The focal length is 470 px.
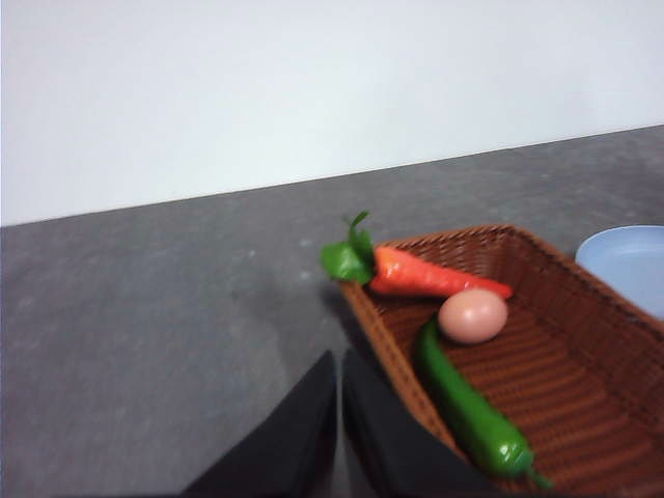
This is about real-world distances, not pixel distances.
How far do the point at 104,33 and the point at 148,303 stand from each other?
1.188 feet

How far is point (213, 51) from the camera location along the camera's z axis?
64.7 cm

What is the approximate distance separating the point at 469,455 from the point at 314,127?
56.2cm

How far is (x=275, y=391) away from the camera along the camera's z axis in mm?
378

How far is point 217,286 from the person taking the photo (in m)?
0.515

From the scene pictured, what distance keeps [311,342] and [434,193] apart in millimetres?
368

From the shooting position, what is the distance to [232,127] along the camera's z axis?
27.61 inches

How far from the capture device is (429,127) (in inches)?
31.43

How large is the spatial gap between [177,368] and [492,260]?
0.311m

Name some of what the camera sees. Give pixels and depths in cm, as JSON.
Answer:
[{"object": "basket", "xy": [541, 353], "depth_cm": 38.6}]

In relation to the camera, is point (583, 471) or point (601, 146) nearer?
point (583, 471)

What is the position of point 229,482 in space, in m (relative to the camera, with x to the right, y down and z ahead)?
(-0.016, 0.034, 0.068)

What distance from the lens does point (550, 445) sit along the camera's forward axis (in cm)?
31.0

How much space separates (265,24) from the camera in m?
0.651

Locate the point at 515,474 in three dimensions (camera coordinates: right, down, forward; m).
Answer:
(0.101, 0.130, 0.273)

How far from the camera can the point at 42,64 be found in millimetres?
596

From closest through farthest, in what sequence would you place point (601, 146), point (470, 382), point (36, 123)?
point (470, 382) → point (36, 123) → point (601, 146)

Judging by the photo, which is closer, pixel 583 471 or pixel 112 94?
pixel 583 471
